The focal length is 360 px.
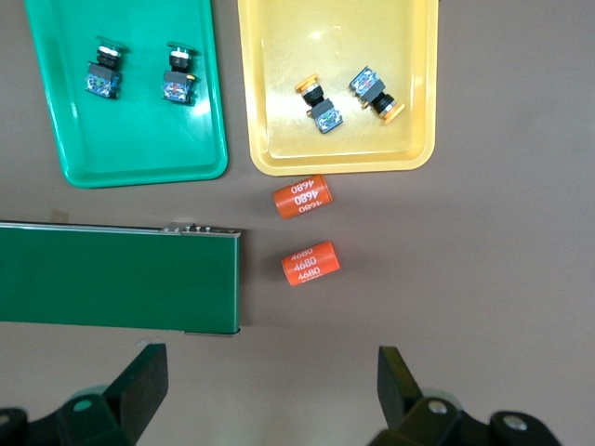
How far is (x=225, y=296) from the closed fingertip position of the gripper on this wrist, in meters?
0.383

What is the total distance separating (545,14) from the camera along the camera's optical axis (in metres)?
0.493

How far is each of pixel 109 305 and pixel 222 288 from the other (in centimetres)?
17.3

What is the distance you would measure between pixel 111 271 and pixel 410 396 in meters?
0.514

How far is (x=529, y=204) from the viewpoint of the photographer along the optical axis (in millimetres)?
551

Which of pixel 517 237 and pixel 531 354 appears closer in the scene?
pixel 517 237

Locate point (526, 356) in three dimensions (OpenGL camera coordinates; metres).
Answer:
(0.387, -0.225, -0.608)

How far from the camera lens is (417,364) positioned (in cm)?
61.8

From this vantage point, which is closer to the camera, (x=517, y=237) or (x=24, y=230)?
(x=24, y=230)

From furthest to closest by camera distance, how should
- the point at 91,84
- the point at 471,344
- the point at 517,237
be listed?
the point at 471,344 > the point at 517,237 > the point at 91,84

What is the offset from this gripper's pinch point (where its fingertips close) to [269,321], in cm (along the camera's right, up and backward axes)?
(-4.1, -10.3, -44.4)

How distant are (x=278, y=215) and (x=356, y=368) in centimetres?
30.1

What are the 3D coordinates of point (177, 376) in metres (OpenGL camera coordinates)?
(-0.218, -0.271, -0.636)

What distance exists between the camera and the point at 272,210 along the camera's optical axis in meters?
0.567

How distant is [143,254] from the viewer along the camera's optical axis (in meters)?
0.516

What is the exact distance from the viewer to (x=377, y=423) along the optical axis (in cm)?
64.6

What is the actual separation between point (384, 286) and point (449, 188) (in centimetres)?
18.6

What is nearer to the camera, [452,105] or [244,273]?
[452,105]

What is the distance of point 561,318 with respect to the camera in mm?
591

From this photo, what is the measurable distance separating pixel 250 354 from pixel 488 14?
63.7 cm

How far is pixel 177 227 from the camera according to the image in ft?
1.786

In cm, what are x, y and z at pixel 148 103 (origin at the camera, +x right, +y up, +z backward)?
(-22.7, 18.2, -53.6)

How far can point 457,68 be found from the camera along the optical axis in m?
0.511

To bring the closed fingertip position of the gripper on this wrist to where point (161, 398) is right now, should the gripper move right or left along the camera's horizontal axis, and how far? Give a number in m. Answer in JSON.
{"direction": "left", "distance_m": 0.046}

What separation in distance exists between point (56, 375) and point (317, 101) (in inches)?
25.91

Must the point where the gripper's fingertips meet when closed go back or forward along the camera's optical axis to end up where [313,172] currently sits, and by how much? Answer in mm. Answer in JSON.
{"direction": "forward", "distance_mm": 366}

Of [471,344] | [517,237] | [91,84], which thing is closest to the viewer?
[91,84]
